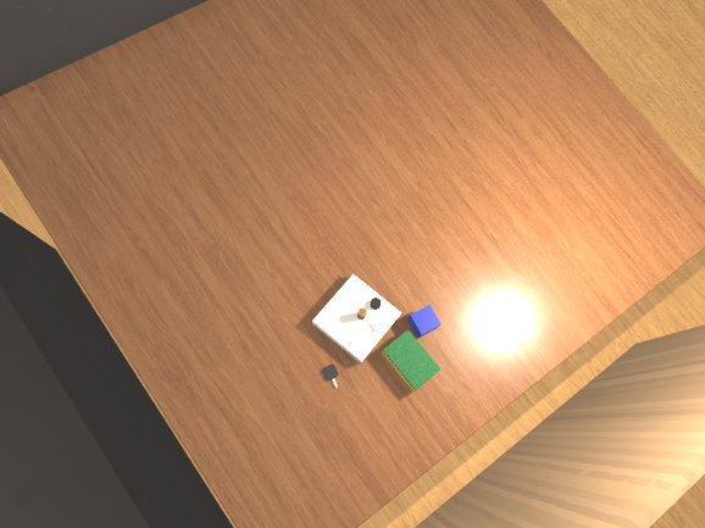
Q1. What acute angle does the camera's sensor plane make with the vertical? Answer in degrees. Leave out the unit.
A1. 72

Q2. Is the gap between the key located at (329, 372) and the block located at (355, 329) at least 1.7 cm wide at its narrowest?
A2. yes

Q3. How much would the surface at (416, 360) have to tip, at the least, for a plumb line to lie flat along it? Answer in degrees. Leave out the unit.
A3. 90

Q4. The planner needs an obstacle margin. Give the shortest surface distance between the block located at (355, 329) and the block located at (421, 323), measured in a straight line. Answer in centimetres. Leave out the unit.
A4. 1.5

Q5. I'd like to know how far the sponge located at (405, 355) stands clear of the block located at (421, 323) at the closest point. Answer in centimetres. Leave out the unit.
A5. 1.0

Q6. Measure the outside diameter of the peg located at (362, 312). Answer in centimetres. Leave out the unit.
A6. 1.6

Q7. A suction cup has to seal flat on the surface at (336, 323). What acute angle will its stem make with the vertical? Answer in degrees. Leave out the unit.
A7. 0

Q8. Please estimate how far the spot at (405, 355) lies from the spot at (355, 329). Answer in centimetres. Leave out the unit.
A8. 10.3

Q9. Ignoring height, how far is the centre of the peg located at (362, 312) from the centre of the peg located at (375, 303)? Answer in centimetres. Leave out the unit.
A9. 3.4

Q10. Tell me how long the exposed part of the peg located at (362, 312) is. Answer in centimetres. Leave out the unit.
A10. 3.0

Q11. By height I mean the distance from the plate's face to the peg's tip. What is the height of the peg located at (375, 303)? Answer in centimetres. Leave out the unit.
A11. 1.1

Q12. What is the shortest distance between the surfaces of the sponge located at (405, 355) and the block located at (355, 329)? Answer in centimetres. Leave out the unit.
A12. 1.6

